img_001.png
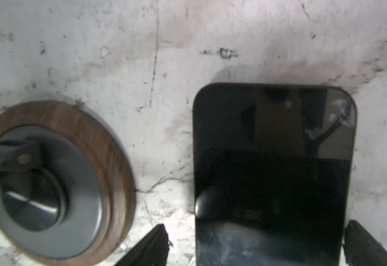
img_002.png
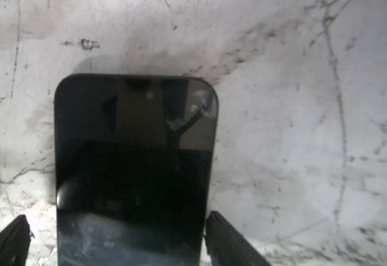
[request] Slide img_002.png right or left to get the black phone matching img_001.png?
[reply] right
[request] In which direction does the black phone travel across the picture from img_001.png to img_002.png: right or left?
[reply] left
